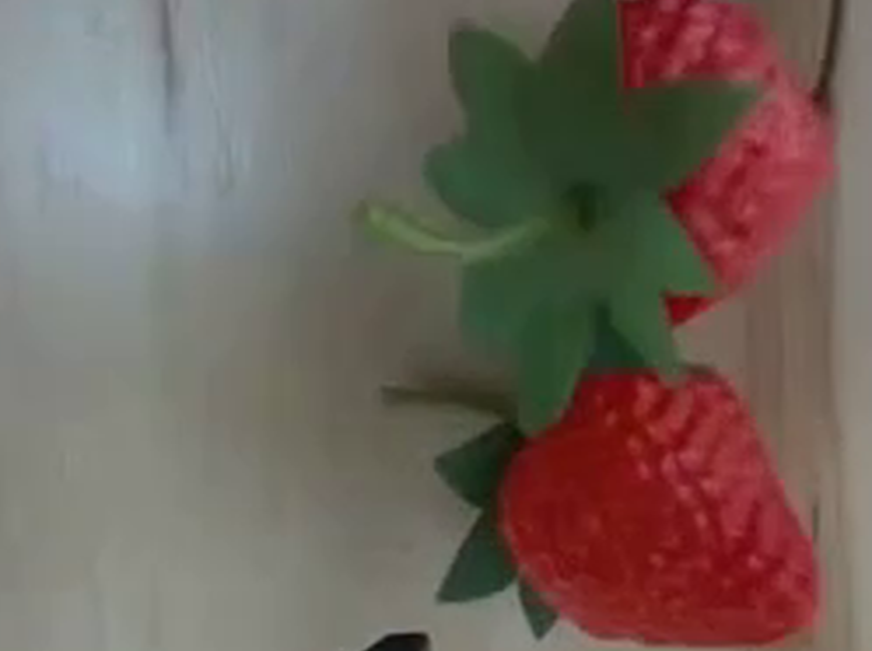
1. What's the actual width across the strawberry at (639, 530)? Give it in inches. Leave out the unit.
1.3
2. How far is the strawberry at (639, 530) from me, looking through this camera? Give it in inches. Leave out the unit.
4.7
